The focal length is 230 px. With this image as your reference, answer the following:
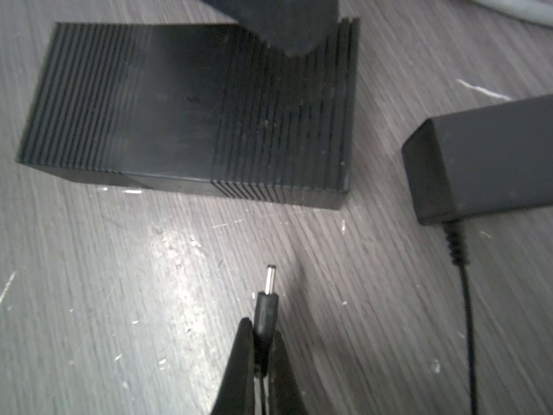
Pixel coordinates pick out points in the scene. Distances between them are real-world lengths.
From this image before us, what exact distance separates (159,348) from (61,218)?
0.278 feet

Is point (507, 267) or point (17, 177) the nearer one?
point (507, 267)

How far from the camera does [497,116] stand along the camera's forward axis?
8.1cm

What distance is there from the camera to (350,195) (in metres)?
0.106

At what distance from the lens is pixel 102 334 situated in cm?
11.0

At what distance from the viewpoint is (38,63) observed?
14.3 cm

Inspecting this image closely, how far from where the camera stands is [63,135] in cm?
10.1

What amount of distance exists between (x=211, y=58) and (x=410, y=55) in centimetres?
9.4

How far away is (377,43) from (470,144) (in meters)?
0.069

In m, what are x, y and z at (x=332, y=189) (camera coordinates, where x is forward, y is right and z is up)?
(0.084, 0.020, 0.006)

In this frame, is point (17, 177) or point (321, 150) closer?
point (321, 150)

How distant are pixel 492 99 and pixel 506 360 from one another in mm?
101

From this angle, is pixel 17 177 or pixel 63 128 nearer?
pixel 63 128

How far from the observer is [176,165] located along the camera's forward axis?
92 millimetres

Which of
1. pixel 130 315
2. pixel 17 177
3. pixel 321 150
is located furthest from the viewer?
pixel 17 177

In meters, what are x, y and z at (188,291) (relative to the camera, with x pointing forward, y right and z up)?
(0.108, -0.041, -0.037)

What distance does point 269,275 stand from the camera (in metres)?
0.086

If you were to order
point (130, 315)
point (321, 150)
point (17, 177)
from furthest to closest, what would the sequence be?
point (17, 177), point (130, 315), point (321, 150)

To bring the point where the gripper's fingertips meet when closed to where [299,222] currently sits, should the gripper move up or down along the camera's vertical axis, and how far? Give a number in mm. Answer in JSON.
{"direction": "up", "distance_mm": 45}

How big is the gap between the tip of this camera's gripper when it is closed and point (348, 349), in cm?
3.3

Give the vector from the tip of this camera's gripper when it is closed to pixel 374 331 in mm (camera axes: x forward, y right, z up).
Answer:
(2, 43, 3)

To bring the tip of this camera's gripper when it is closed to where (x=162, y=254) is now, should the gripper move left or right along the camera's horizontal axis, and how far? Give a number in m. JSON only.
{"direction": "left", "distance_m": 0.053}

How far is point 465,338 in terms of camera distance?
9.2cm

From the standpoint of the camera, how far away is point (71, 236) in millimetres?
120

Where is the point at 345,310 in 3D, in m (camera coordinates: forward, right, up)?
(0.099, 0.029, -0.041)

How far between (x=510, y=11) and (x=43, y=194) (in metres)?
0.249
